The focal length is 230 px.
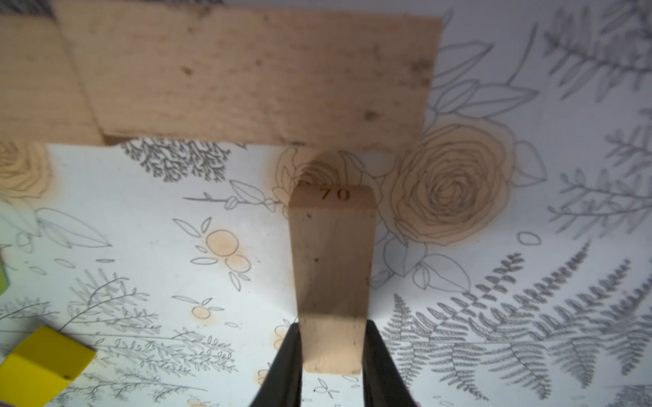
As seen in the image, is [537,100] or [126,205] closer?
[537,100]

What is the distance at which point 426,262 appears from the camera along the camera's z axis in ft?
0.29

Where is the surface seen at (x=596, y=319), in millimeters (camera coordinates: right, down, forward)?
(115, 46, 98)

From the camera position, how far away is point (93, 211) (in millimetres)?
85

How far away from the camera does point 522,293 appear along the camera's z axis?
93 millimetres

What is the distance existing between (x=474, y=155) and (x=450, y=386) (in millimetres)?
124

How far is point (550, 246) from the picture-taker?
0.08m

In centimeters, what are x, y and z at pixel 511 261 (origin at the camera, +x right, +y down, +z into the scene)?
(6.9, 2.0, 8.6)

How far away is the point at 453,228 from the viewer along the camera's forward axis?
0.266 ft

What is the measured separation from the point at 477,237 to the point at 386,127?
5.7 centimetres

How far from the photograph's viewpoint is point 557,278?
3.51 inches

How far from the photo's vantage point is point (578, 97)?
0.200 ft

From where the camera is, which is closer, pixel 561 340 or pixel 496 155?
pixel 496 155

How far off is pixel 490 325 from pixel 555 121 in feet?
0.27

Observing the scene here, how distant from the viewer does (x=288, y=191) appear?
3.06 inches

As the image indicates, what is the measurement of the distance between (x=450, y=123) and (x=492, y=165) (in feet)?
0.06
